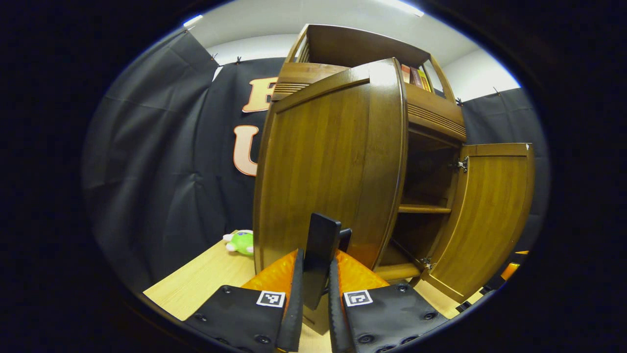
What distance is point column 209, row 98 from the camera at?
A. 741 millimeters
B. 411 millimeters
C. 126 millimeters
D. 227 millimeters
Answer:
A
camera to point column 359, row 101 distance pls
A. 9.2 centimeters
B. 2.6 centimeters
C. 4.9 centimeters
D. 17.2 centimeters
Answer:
D
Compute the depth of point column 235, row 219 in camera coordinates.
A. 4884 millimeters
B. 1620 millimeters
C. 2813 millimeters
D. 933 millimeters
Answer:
D
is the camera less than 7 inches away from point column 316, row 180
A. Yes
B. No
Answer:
B
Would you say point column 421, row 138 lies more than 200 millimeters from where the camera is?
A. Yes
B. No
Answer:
A
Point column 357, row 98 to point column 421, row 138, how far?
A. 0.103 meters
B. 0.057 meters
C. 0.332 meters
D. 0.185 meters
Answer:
C
